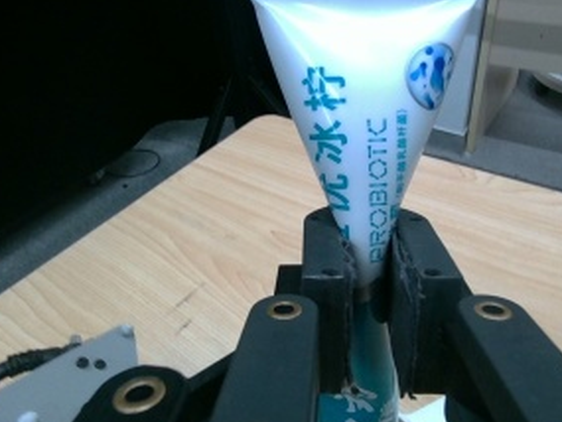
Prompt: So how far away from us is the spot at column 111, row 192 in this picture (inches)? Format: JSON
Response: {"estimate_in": 66.6}

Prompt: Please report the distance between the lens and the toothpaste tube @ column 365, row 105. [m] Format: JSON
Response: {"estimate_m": 0.073}

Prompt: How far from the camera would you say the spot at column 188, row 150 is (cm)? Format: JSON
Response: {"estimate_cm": 184.6}

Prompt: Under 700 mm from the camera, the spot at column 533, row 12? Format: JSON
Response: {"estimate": false}

